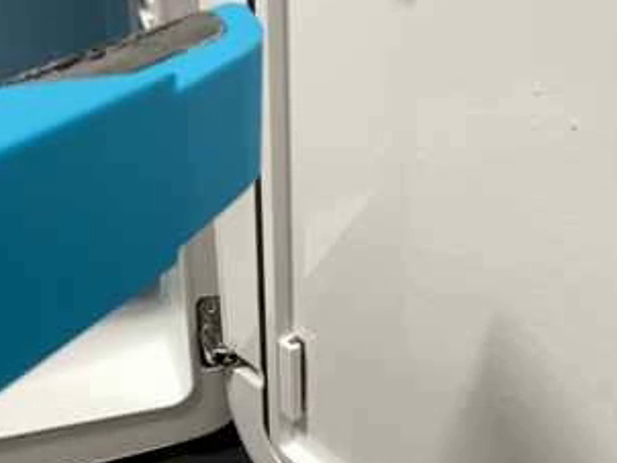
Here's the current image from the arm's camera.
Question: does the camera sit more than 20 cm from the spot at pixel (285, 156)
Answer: yes

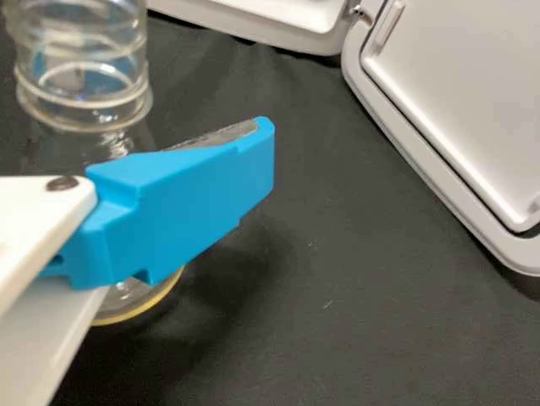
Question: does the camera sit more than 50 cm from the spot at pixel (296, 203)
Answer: no

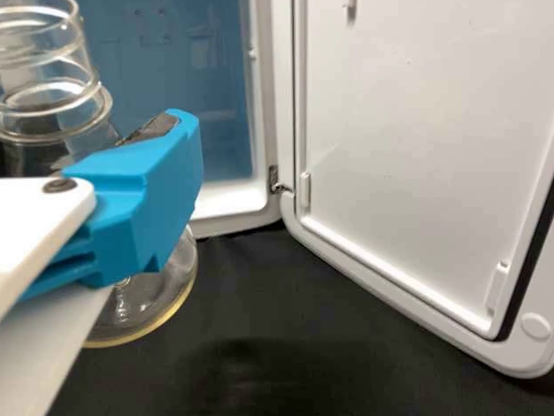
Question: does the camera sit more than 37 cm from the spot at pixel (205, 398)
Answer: no

